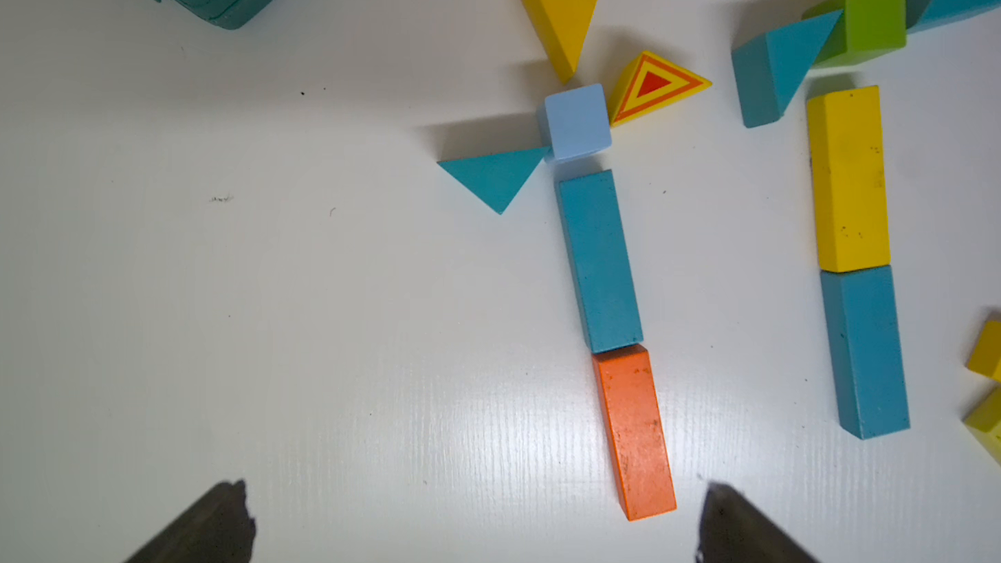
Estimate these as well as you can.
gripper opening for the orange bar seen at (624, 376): 2.9 centimetres.
